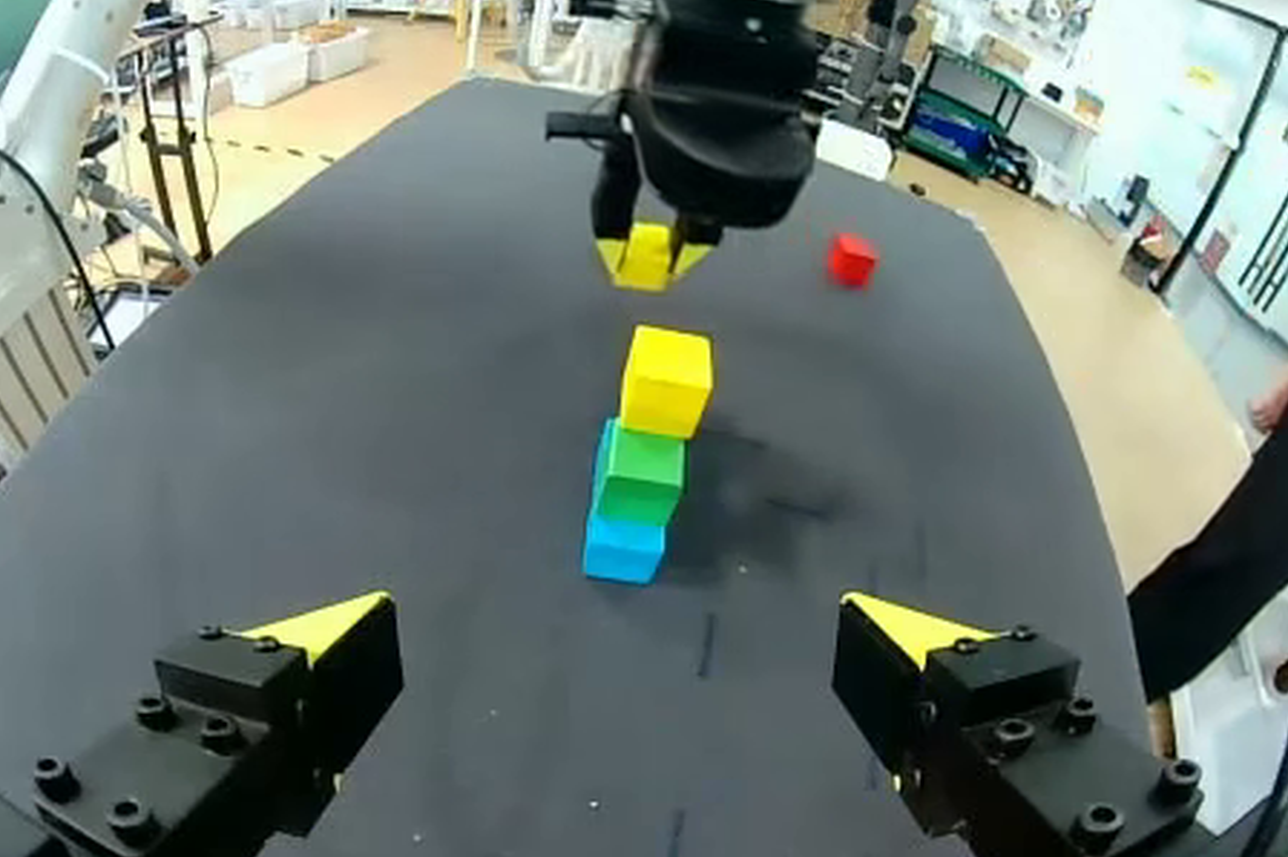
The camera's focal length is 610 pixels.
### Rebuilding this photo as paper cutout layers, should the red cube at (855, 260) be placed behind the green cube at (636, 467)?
yes

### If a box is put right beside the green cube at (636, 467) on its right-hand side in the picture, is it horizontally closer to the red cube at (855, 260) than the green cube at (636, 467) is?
yes

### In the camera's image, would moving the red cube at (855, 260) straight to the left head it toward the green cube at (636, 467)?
yes

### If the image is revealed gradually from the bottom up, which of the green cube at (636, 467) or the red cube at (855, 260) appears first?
the green cube

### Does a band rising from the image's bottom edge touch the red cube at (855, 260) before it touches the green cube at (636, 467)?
no

